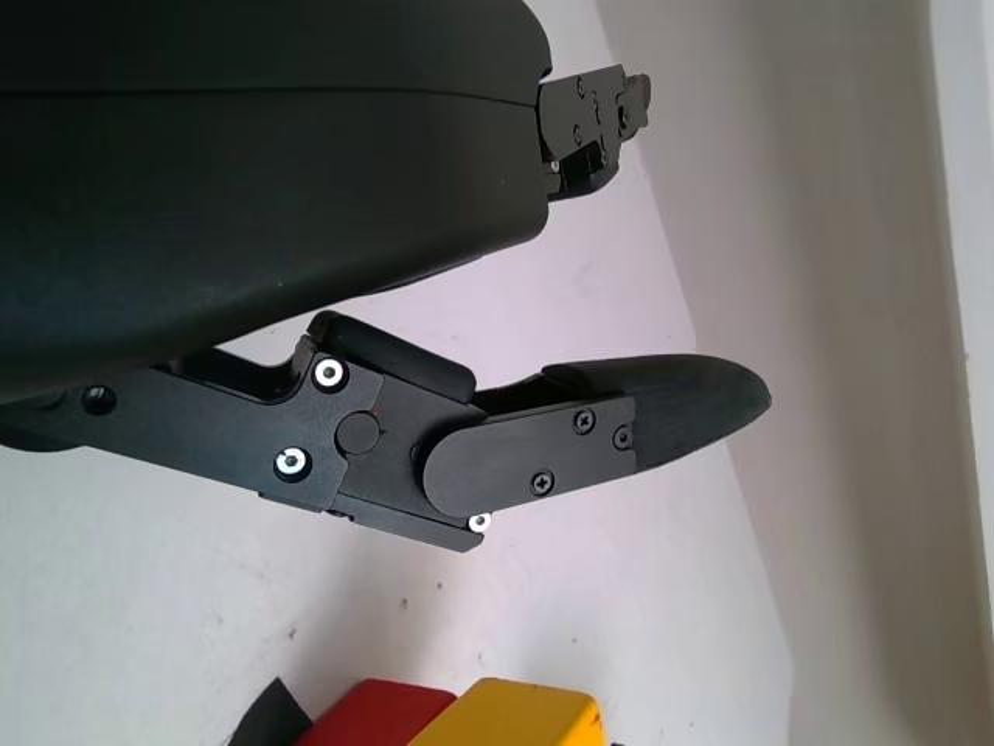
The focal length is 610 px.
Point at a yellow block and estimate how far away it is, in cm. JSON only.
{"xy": [502, 714], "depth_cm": 18.2}
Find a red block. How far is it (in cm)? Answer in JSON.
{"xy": [381, 714], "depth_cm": 20.1}
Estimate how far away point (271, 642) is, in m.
0.196
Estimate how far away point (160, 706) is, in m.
0.165
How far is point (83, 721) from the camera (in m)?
0.149
